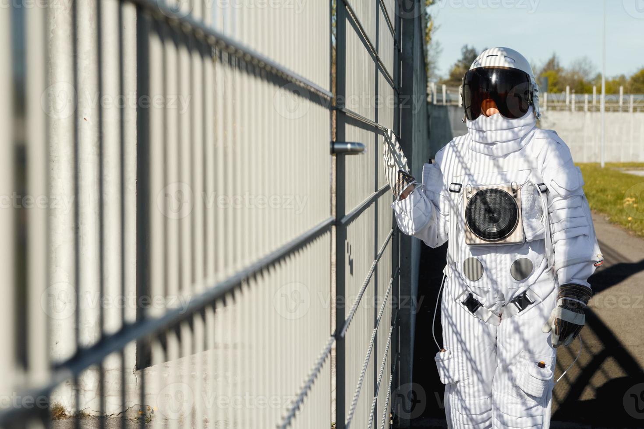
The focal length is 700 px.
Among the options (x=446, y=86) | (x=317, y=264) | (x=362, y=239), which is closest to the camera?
(x=317, y=264)

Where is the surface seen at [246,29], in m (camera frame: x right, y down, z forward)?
(-0.12, -0.28, 1.07)

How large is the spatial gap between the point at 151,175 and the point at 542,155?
2.88 metres

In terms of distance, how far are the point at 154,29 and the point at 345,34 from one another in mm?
1367

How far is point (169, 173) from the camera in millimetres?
781

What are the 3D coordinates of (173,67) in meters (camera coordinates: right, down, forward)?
(-0.17, -0.16, 0.78)

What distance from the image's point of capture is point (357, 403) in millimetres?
2355

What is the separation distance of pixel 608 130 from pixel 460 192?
5137 cm

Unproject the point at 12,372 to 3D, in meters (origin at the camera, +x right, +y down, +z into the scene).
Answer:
(-0.22, 0.11, 0.50)

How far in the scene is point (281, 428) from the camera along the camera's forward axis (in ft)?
4.13

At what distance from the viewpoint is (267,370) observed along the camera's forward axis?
118cm

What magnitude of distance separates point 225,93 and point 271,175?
0.29 meters

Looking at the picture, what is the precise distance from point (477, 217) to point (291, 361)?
2152mm

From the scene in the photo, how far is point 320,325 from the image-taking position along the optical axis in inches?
67.1

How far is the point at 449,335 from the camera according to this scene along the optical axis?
3.57 meters

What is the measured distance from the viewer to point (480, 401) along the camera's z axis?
3477 mm

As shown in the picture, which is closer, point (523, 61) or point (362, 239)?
point (362, 239)

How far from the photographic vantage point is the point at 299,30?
1.48 metres

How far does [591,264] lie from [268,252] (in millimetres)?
2398

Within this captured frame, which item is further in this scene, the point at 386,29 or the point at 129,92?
the point at 386,29

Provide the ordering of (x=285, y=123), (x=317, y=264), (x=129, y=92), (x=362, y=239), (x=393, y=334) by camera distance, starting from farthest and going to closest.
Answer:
(x=393, y=334), (x=362, y=239), (x=317, y=264), (x=285, y=123), (x=129, y=92)

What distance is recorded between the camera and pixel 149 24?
72 centimetres

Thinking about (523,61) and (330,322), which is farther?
(523,61)
